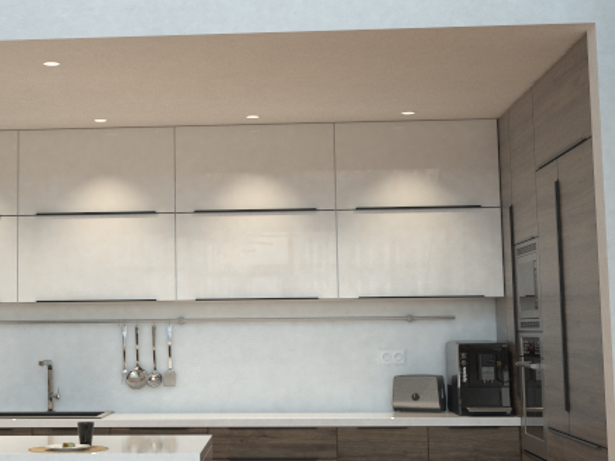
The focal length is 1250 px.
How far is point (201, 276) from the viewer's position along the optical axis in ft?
21.9

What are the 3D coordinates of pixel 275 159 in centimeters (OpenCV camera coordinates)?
(-18, -38, 672)

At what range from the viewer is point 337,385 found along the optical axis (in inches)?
274

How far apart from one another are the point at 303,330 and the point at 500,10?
9.06 ft

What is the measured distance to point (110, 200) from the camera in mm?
6684

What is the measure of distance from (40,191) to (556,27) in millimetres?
3112

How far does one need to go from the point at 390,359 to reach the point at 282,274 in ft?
2.64

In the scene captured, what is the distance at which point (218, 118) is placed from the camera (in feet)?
21.4

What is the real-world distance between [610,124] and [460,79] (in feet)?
3.72

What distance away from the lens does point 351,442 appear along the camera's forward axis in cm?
635

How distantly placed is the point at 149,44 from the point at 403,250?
2358 millimetres

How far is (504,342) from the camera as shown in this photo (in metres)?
6.56

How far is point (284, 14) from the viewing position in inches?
184

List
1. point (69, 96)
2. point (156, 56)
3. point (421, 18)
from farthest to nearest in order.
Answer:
point (69, 96)
point (156, 56)
point (421, 18)

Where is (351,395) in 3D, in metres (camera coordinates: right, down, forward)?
(0.23, 0.90, 6.95)

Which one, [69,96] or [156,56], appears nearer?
[156,56]

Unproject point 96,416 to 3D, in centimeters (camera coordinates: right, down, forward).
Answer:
(-109, 96, 639)

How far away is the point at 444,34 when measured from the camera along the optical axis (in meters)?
4.79

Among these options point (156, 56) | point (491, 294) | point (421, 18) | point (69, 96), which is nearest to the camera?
point (421, 18)

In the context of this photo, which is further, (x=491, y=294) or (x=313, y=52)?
(x=491, y=294)

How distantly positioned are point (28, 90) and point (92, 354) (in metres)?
1.87

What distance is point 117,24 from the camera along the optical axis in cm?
465

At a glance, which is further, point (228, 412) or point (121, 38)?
point (228, 412)
